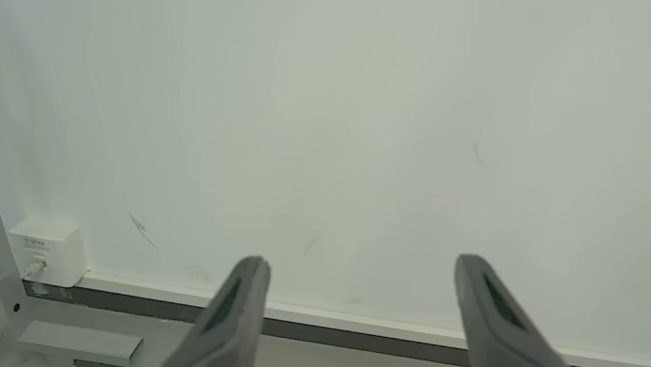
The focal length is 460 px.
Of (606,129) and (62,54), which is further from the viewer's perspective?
(62,54)

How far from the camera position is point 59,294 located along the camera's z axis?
79.5 centimetres

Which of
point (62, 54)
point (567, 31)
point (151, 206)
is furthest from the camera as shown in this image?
point (151, 206)

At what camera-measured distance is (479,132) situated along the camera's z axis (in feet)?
1.922

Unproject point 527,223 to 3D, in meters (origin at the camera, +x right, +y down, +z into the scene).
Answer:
(0.286, 0.056, 0.628)

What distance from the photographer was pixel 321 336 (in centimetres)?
77.2

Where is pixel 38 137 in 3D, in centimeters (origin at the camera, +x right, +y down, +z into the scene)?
(-41.8, -6.6, 69.4)

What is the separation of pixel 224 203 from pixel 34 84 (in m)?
0.302

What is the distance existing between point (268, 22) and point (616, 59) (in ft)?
1.347

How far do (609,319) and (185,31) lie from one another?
74.0 cm

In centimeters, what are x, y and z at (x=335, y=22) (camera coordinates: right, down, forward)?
(1.3, -19.0, 56.3)

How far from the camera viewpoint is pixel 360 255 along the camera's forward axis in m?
0.694

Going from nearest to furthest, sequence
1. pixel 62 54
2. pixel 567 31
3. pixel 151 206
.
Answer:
pixel 567 31, pixel 62 54, pixel 151 206

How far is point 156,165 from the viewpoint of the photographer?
0.684m

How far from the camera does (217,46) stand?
59.7 centimetres

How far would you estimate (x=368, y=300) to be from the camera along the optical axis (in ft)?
2.395

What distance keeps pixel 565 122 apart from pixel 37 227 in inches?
30.84

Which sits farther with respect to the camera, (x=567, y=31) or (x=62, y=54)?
(x=62, y=54)

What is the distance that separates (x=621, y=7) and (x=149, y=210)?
67.8 cm

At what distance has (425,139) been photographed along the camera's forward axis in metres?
0.601

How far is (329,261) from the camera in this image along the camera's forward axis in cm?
70.7

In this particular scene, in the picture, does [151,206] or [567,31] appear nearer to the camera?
[567,31]

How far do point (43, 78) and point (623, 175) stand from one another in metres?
0.786
